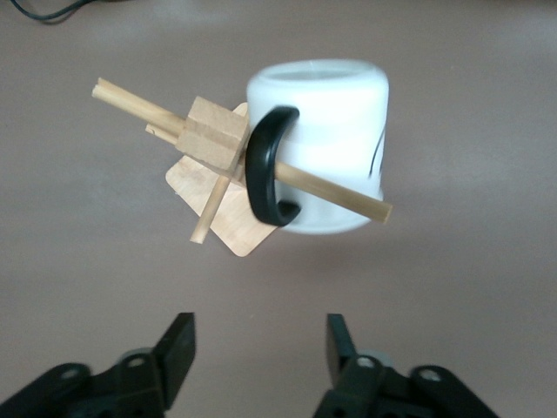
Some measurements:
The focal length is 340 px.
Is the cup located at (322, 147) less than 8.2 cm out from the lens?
no
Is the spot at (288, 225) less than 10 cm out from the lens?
no
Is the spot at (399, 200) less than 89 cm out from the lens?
yes
